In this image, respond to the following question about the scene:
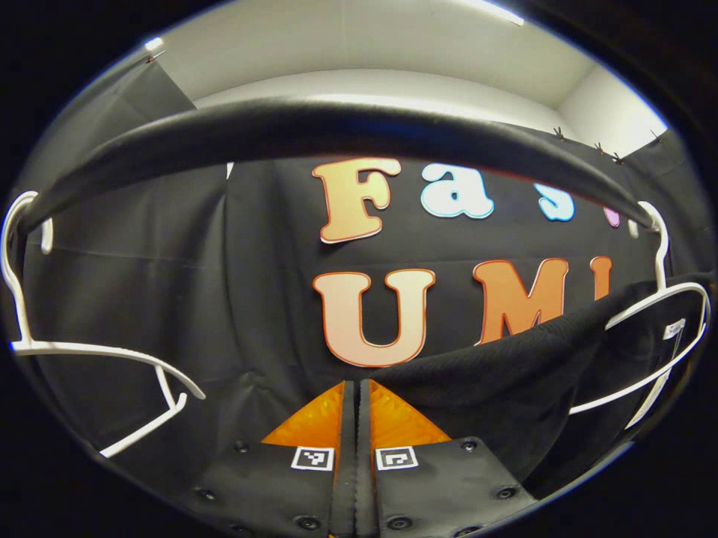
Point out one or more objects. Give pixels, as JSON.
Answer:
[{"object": "black rail", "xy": [327, 123]}, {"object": "black garment", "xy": [514, 373]}, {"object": "empty white hanger", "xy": [87, 349]}]

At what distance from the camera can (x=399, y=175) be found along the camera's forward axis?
2.379ft

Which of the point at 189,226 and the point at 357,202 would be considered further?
the point at 357,202

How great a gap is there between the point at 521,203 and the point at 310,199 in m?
0.702

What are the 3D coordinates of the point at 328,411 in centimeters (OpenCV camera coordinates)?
(-1.5, 7.9, 9.7)

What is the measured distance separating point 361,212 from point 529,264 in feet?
1.773

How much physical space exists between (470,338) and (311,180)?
0.761 m

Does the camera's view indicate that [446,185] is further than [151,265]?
Yes

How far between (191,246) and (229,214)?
0.211 meters

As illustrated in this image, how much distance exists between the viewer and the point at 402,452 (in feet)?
0.198

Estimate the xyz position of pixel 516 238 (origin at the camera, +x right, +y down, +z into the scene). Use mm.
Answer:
(479, -107, 610)

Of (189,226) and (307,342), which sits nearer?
(189,226)

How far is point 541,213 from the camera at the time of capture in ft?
1.960

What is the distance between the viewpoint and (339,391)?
119 mm

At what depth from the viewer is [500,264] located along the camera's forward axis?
59.8 cm

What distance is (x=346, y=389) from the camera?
4.69 inches

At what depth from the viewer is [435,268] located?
64.6cm

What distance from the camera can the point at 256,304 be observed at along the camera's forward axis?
672 mm
